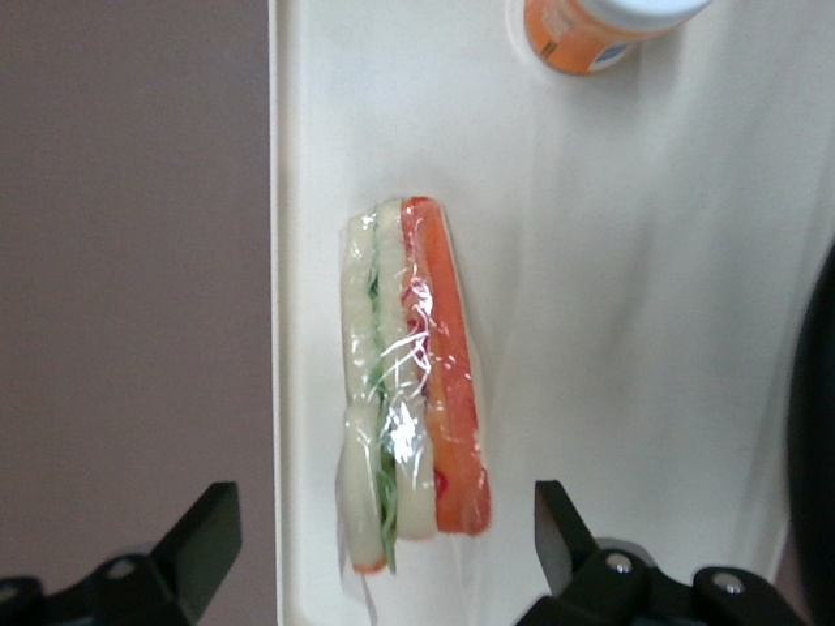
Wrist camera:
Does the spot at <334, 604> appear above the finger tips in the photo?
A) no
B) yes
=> A
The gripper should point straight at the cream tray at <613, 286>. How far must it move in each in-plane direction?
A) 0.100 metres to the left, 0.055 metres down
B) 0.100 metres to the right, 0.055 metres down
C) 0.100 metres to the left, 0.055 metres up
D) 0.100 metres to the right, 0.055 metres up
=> D
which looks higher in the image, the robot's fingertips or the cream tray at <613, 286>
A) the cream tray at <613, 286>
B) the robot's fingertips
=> A
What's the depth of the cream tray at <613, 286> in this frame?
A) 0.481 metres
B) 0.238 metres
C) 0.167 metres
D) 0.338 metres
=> B
